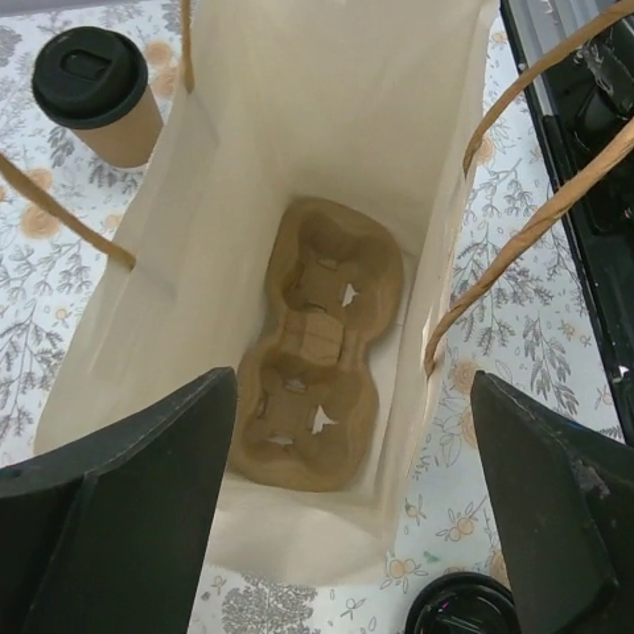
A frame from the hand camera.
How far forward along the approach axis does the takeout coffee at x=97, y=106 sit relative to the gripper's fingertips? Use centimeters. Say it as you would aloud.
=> Twenty-nine centimetres
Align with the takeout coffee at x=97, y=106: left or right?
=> Left
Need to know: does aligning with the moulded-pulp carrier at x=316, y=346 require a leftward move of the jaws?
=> Yep
